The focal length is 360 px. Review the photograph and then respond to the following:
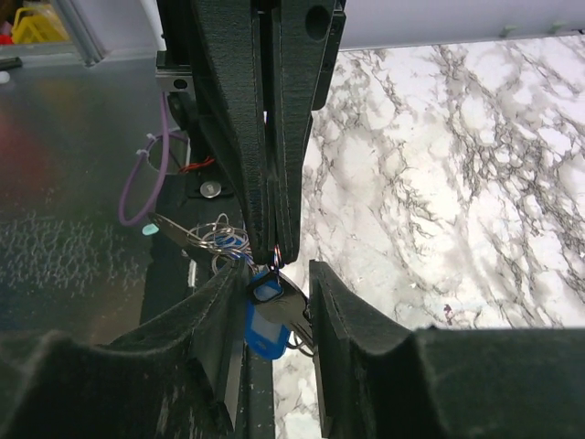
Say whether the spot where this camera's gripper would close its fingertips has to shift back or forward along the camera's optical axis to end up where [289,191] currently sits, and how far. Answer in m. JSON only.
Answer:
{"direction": "back", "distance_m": 0.027}

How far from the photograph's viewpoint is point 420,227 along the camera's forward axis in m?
0.479

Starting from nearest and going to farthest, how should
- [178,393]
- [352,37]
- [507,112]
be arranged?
[178,393] < [507,112] < [352,37]

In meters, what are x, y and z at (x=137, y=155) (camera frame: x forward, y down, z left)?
(0.562, -0.104, 0.249)

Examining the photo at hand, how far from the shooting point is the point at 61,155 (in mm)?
570

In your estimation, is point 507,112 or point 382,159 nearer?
point 382,159

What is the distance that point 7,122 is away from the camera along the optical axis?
615 millimetres

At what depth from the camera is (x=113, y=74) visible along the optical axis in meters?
0.675

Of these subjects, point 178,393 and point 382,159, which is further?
point 382,159

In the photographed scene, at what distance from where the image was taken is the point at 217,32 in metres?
0.105

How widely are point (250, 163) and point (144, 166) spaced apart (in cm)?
48.6

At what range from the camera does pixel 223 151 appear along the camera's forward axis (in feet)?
0.500

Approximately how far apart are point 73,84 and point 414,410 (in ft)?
2.662

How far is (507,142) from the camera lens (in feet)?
1.813

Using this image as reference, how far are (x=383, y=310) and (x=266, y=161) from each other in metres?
0.345

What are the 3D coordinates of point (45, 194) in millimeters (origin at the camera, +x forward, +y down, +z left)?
(529, -42, 374)

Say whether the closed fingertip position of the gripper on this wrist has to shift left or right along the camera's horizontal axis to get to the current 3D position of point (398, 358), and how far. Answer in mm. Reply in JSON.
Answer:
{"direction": "right", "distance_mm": 16}

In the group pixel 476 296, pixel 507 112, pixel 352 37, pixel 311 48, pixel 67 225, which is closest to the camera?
pixel 311 48

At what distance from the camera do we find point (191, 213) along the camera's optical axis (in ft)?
1.645

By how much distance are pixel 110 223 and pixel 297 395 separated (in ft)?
1.115

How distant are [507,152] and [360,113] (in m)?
0.234

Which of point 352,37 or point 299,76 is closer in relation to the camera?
point 299,76

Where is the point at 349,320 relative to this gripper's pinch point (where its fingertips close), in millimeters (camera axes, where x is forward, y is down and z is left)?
(-67, 3, -18)

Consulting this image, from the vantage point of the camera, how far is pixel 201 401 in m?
0.066

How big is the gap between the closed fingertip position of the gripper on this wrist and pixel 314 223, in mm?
341

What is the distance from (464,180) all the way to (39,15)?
2336 millimetres

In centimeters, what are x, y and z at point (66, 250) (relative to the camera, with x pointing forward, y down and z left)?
(47.8, 3.8, 30.9)
